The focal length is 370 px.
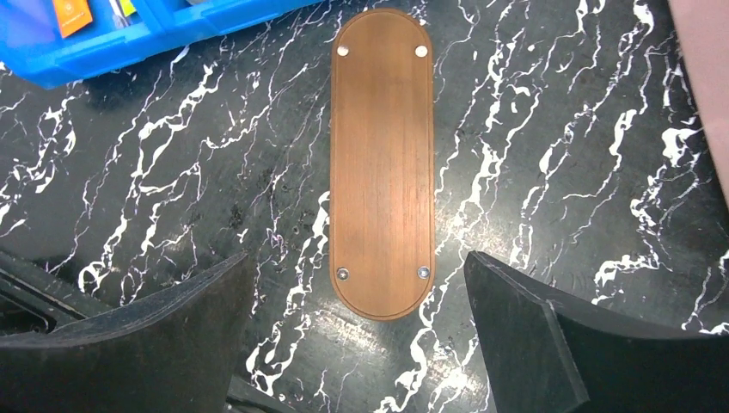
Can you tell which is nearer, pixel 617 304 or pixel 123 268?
pixel 617 304

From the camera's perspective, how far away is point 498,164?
15.09 inches

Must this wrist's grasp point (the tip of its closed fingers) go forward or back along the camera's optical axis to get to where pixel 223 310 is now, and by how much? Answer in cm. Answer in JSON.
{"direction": "back", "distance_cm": 3.5}

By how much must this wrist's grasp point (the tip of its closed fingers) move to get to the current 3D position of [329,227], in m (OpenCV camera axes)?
(-0.026, -0.001, 0.212)

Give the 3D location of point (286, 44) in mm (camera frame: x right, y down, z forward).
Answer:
(-86, -182, 407)

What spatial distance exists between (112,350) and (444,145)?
1.179 feet

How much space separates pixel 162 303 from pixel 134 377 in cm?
2.3

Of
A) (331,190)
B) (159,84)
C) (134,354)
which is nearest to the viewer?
(134,354)

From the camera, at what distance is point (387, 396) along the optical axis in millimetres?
370

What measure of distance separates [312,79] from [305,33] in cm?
5.3

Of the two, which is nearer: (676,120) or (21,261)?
(676,120)

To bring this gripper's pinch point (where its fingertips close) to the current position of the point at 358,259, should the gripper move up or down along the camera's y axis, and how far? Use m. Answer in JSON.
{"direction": "down", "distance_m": 0.029}

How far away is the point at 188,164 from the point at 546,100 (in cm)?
38.6

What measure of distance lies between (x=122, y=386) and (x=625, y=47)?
0.493m

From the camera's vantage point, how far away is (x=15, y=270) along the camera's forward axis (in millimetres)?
405

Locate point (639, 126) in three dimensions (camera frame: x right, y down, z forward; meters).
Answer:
(0.281, -0.087, 0.379)

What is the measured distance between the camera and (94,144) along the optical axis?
41.0 centimetres

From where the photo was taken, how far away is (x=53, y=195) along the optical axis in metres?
0.407

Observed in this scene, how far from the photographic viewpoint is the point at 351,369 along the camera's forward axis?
0.374 m

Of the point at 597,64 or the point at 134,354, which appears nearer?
the point at 134,354

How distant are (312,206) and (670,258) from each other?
0.362 meters

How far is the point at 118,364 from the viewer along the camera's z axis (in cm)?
6.6

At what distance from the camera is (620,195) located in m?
0.374

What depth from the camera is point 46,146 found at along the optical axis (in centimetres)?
41.3

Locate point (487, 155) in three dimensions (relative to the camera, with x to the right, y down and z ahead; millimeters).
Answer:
(126, -57, 385)

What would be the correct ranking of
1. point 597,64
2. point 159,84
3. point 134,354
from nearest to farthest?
point 134,354, point 597,64, point 159,84

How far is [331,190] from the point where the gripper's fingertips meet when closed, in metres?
0.218
